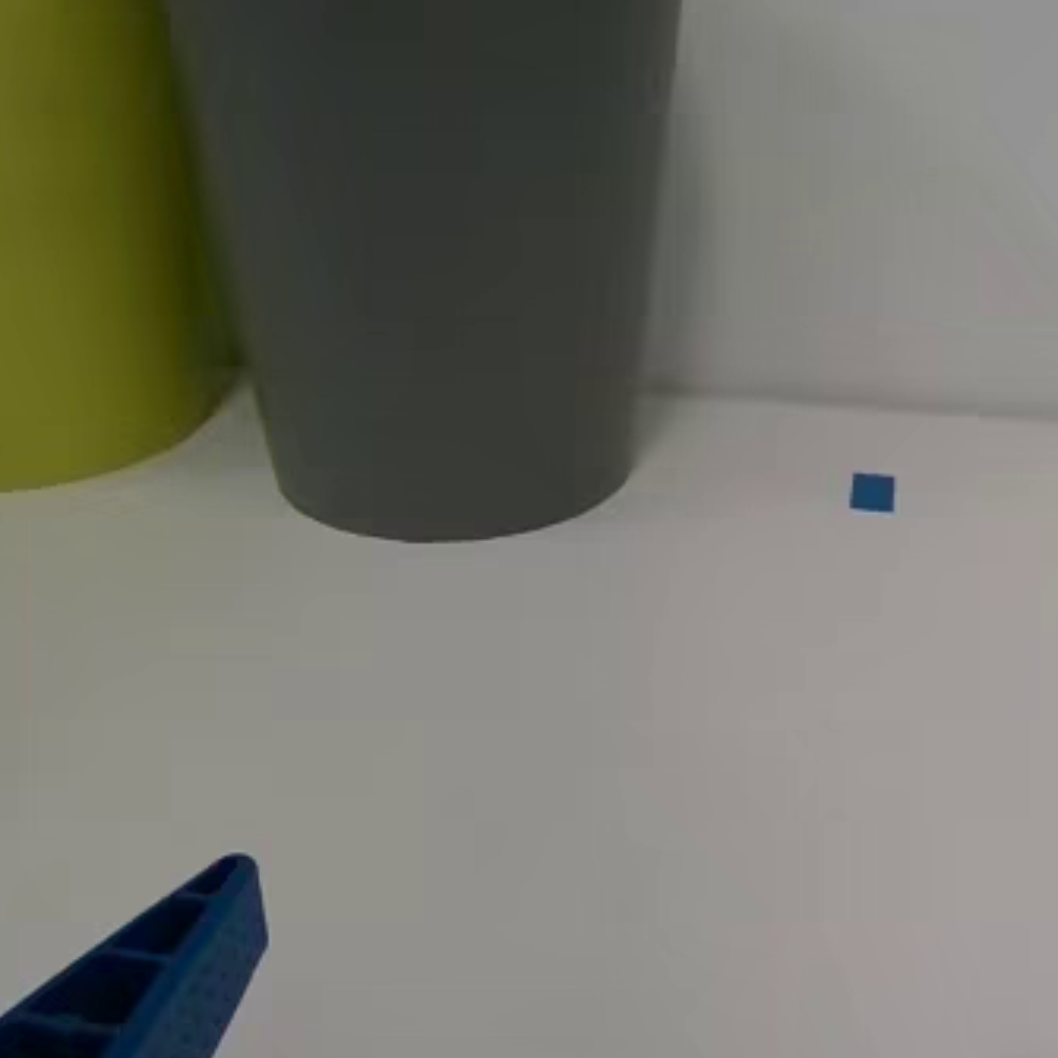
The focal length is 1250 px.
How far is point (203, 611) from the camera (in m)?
0.440
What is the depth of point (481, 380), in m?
0.463
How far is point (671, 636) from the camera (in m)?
0.437
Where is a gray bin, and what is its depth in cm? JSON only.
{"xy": [434, 206], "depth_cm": 42.5}
